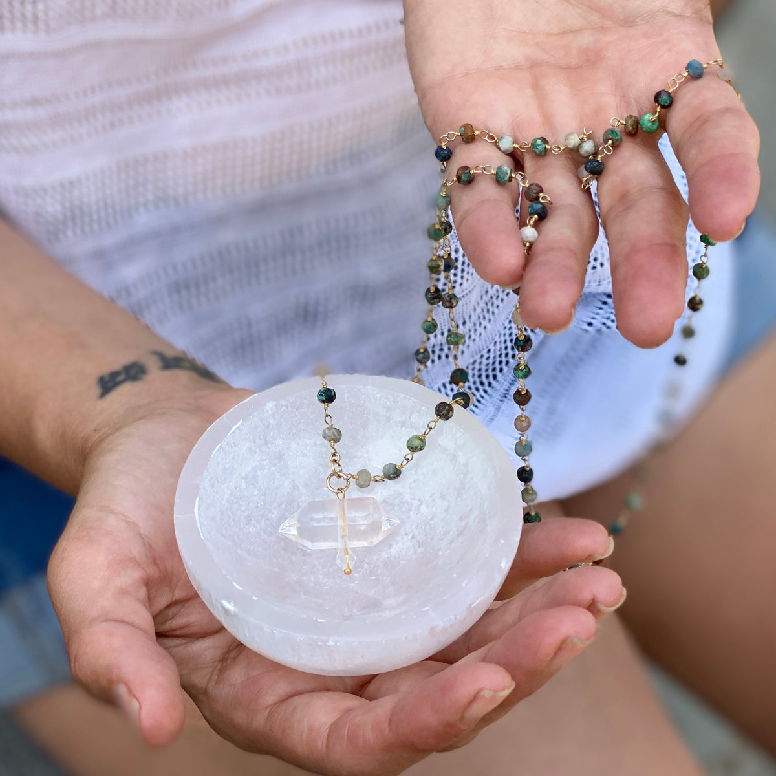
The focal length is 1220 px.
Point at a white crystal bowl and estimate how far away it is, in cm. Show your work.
Pixel: (387, 573)
Edges: (174, 519), (519, 533)
Apparent size = sqrt((519 - 174)^2 + (533 - 519)^2) = 345 px
Real size: about 9.0 cm
Distance from the camera = focal length * real size / apparent size = 1220 * 9.0 / 345 = 31.8 cm
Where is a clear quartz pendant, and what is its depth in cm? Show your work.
Pixel: (339, 526)
Edges: (280, 529), (398, 523)
Apparent size = sqrt((398 - 280)^2 + (529 - 523)^2) = 118 px
Real size: about 3.2 cm
Distance from the camera = focal length * real size / apparent size = 1220 * 3.2 / 118 = 33.1 cm
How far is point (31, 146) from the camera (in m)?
0.396
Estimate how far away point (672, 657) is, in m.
0.435
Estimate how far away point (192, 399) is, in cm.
35.3
